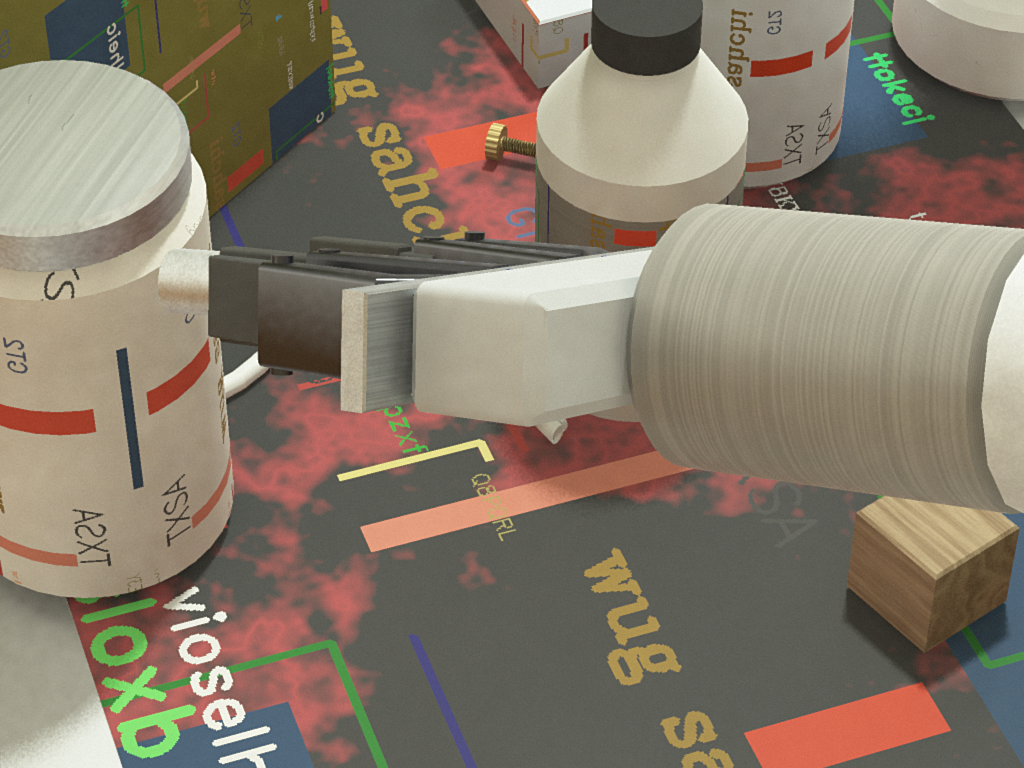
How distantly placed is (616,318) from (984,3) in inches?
16.87

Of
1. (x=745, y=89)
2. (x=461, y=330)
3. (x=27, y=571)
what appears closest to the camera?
(x=461, y=330)

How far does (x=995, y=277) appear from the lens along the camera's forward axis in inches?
19.62

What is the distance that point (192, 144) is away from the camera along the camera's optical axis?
2.866 feet

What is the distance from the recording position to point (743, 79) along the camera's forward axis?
87.3cm

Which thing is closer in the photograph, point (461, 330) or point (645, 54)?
point (461, 330)

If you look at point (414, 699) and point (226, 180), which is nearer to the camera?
point (414, 699)

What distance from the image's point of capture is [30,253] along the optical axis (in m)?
0.693

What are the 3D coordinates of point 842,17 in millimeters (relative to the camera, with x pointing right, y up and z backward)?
(102, 113, -875)

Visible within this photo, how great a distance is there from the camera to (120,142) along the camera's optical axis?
0.713 m

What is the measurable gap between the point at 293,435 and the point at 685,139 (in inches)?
5.88

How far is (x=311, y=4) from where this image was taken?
899 mm

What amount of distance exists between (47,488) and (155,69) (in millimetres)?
154

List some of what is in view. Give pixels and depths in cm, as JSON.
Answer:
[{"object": "cube", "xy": [931, 565], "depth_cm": 75.1}]

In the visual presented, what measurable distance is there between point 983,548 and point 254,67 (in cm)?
28.2

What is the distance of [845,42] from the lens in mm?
887

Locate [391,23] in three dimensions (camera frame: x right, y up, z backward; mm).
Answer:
(-41, 124, -975)

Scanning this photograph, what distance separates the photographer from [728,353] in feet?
1.711
